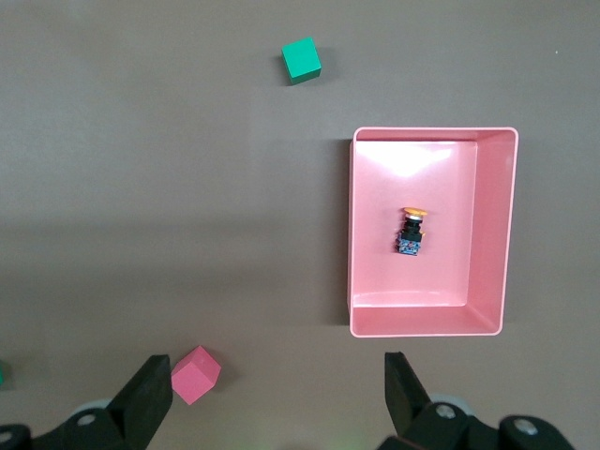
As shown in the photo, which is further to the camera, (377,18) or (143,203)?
(143,203)

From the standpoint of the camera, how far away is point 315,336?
67.2 cm

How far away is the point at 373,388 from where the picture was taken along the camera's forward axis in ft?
2.27

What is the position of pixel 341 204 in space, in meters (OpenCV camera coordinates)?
(0.068, -0.038, 0.632)

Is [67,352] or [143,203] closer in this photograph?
[143,203]

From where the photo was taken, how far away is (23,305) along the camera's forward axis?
65.5 centimetres

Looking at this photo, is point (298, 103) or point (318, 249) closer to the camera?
point (298, 103)

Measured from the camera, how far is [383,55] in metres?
0.59

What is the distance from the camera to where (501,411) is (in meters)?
0.70

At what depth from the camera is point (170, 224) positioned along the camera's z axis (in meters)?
0.63

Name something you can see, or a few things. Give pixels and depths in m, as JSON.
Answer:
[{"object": "tray", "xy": [492, 226], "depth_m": 0.597}, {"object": "toppled button", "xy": [412, 232], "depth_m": 0.615}]

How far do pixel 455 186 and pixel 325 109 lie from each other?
26.1 cm

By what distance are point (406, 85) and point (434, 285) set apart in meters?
0.35

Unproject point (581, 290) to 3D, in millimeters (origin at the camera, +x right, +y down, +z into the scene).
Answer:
(515, 117, 662)

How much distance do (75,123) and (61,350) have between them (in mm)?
416

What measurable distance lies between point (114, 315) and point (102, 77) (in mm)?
415

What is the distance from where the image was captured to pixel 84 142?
0.61m

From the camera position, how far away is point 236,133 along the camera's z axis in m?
0.61
